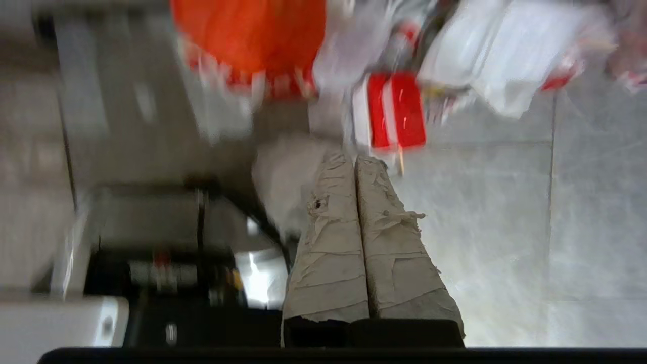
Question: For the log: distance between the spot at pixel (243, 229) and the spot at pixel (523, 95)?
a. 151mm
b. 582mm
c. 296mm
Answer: b. 582mm

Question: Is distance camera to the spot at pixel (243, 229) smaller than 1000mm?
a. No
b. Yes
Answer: b. Yes

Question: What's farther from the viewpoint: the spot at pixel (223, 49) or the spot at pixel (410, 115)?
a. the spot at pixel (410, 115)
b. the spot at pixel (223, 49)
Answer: a. the spot at pixel (410, 115)

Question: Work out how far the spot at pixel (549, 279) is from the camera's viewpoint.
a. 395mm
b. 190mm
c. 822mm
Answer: c. 822mm

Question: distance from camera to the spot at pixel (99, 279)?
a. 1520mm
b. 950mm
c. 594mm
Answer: c. 594mm

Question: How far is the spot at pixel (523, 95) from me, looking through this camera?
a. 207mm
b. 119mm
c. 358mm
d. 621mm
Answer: d. 621mm

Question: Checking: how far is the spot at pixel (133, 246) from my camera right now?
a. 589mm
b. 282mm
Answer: a. 589mm

